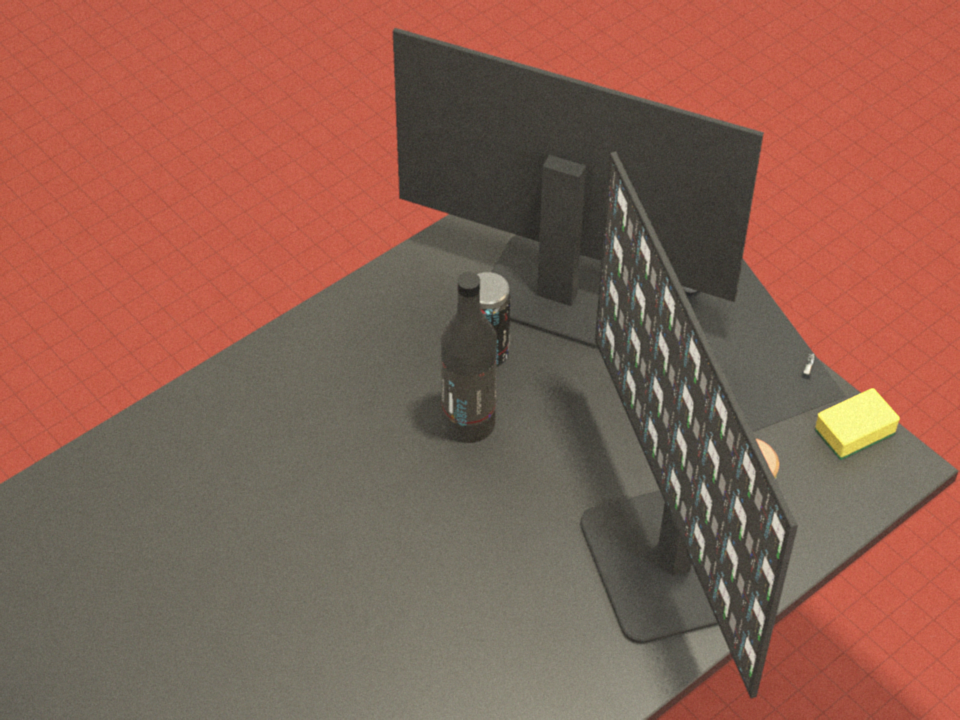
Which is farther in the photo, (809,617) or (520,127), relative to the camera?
(809,617)

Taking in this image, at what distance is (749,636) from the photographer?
2.150 metres

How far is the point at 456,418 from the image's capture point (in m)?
2.577

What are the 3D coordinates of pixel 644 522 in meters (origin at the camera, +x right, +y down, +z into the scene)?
(0.224, 0.221, 2.517)

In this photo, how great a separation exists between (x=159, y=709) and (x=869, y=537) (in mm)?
972

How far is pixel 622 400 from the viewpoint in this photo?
248.1cm

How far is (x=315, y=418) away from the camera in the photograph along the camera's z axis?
8.666ft

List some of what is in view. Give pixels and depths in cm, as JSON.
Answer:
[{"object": "monitor", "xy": [685, 460], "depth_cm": 225.0}, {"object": "bottle", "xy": [468, 367], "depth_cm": 248.5}]

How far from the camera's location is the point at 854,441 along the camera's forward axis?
2578mm

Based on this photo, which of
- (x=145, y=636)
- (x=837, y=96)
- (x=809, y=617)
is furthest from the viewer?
(x=837, y=96)

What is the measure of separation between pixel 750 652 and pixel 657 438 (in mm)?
321

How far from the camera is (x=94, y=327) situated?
12.193 feet

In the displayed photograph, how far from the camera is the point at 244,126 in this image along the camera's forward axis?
4093mm

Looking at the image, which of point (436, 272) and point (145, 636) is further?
point (436, 272)

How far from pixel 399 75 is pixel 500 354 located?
0.426 m

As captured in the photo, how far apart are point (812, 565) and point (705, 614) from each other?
0.568ft

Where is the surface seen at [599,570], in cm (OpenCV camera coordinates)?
(16.0, 28.1, 246.9)

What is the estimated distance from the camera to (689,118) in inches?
95.80
